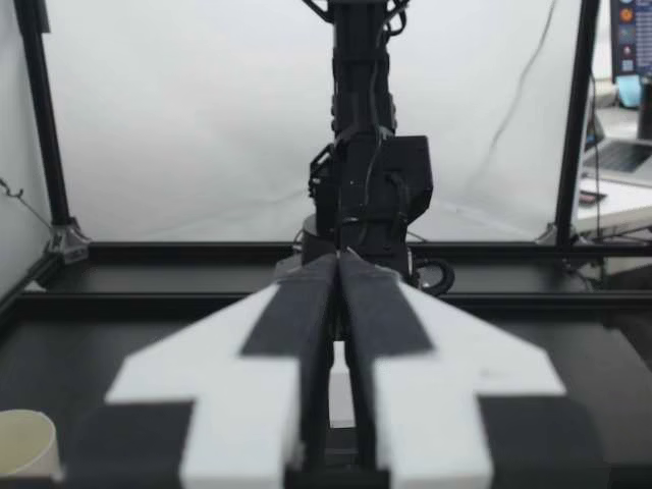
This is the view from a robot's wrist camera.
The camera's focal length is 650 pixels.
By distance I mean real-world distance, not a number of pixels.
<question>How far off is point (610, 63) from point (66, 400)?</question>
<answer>approx. 1601 millimetres</answer>
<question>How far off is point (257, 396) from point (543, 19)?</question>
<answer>approx. 933 millimetres</answer>
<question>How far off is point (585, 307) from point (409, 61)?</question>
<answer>approx. 407 millimetres</answer>
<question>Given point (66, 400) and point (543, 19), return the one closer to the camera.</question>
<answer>point (66, 400)</answer>
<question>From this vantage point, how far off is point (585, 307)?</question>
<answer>approx. 799 millimetres</answer>
